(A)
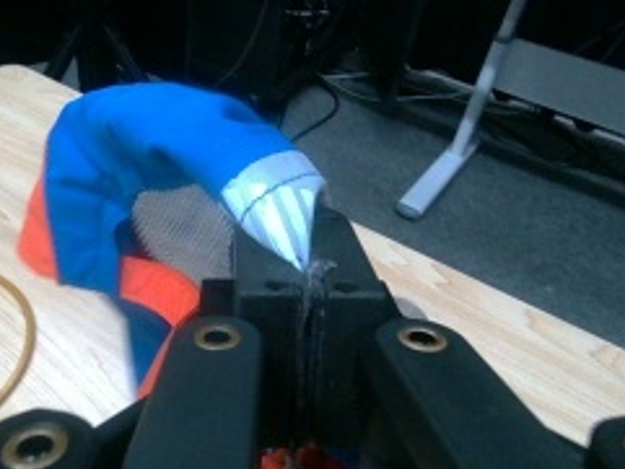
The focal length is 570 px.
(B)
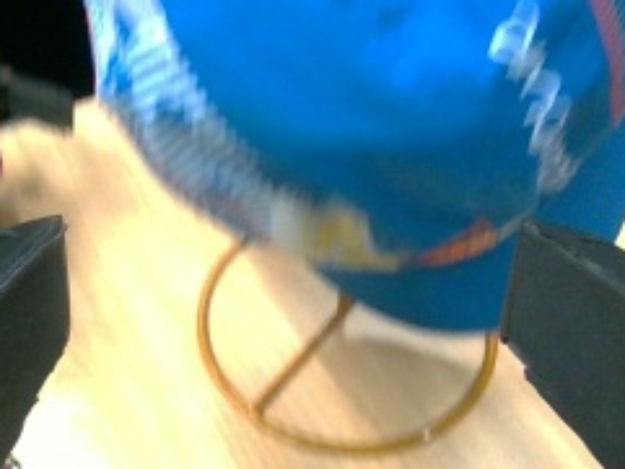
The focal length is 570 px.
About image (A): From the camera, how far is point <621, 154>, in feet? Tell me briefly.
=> Close to 6.5 feet.
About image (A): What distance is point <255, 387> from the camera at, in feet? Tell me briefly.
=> Maybe 0.2 feet.
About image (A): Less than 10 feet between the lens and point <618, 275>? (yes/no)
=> yes
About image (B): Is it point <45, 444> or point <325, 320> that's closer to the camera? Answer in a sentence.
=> Point <45, 444> is the nearer one.
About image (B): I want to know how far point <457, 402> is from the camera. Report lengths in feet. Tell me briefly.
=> Approximately 0.9 feet.
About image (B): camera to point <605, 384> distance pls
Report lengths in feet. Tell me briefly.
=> About 0.3 feet.
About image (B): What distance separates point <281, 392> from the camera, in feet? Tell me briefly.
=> Maybe 0.9 feet.
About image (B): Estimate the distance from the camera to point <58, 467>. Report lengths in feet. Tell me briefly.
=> Looks like 0.8 feet.
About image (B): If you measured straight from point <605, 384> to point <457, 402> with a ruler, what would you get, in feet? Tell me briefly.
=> Close to 0.7 feet.
